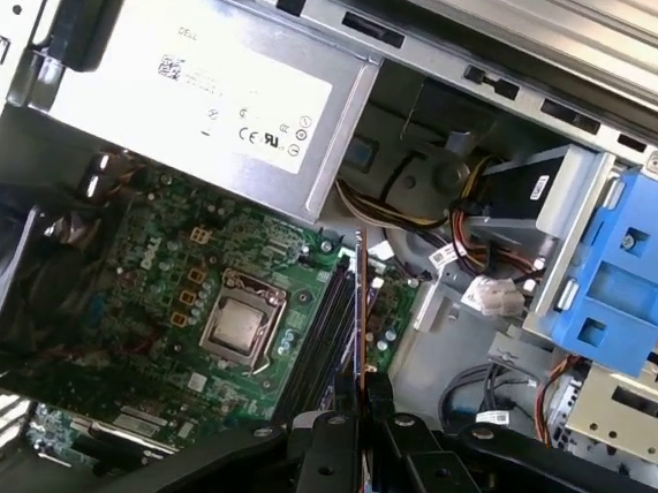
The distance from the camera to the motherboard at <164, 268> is 13 inches.
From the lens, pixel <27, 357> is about 10 inches away.
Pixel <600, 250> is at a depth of 8 inches.
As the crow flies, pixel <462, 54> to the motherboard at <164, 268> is 10 inches.
